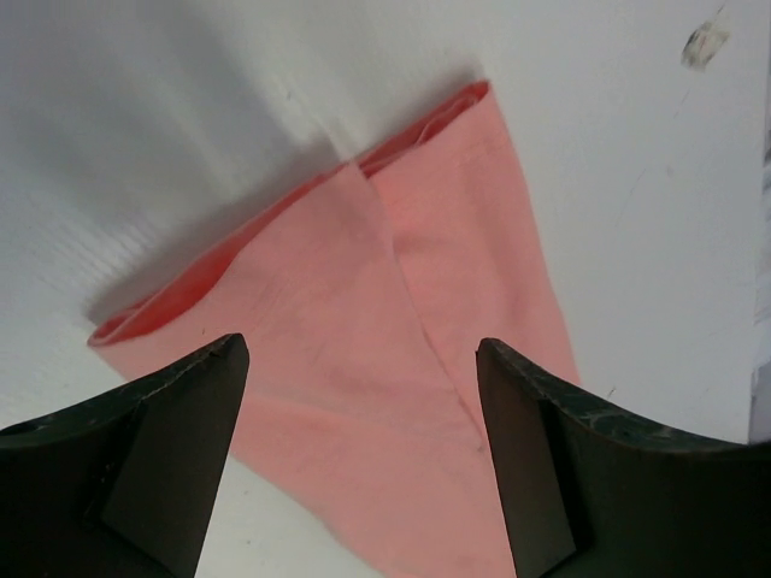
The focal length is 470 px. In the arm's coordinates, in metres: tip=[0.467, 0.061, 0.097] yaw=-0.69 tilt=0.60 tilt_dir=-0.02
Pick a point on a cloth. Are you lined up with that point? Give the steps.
Cloth: pixel (363, 289)
Spot straight below the gripper: (293, 266)
Offset right in the picture ≈ 0.033 m
Offset up in the picture ≈ -0.022 m
Picture right, in the arm's axes = (cos(yaw), sin(yaw)) = (cos(-0.69), sin(-0.69)) = (0.771, -0.637)
Picture up, in the arm's axes = (-sin(yaw), cos(yaw)) = (0.637, 0.771)
Move = offset right × picture right + offset up × picture up = 0.033 × (0.771, -0.637) + (-0.022) × (0.637, 0.771) = (0.011, -0.038) m
Goal = tip + move = (0.467, 0.061) + (0.011, -0.038) = (0.478, 0.023) m
Length of the move = √(0.011² + (-0.038)²) = 0.040 m
Lined up (within 0.02 m)? 0.040 ≥ 0.02, so no
